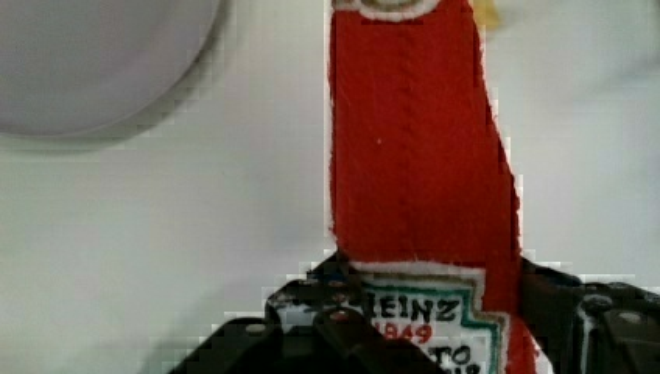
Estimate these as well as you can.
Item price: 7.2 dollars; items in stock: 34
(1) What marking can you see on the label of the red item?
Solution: The label has the word HEINZ in dark letters with 1849 in red beneath it.
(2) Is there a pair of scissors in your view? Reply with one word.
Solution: No
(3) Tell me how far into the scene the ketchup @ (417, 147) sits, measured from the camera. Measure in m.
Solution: 0.145 meters.
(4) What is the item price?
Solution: 7.2 dollars
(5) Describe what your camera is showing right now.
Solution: A red, fabric-looking item shaped like a ketchup bottle with a Heinz label sits between dark gripper fingers above a white surface, with part of a round, pale grey object at the upper left.
